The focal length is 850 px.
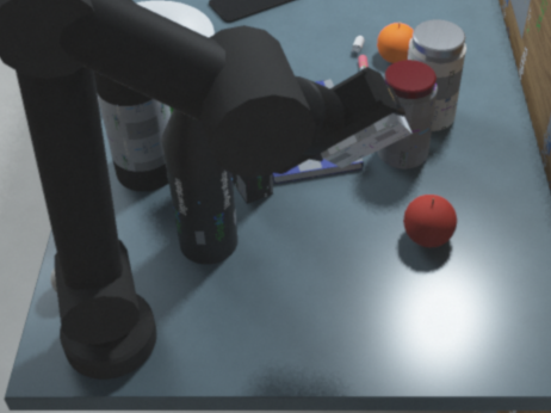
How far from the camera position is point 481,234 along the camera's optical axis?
111.3 cm

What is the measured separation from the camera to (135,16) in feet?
2.143

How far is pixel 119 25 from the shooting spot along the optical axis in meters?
0.648

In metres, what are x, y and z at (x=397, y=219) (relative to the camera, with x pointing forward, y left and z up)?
(1.136, -0.163, -0.017)

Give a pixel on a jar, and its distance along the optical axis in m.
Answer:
[419,112], 1.116 m

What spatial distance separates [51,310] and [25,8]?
510mm

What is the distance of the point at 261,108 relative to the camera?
2.041 ft

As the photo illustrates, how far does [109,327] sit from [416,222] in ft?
1.296

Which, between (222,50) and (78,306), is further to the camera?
(78,306)

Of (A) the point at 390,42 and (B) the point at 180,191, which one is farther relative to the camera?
(A) the point at 390,42

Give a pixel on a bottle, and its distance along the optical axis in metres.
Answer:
(198, 192), 0.996 metres

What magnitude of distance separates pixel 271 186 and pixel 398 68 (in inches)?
9.19

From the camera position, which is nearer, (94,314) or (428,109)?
(94,314)

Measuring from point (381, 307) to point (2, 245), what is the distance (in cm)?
124.5

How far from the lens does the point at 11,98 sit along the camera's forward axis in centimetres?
238.2

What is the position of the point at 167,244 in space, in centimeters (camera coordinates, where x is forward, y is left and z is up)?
(112.0, 14.0, -4.9)

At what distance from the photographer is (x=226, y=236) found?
1.071 metres

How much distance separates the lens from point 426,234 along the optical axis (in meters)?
1.062

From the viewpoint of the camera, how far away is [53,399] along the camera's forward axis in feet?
3.200
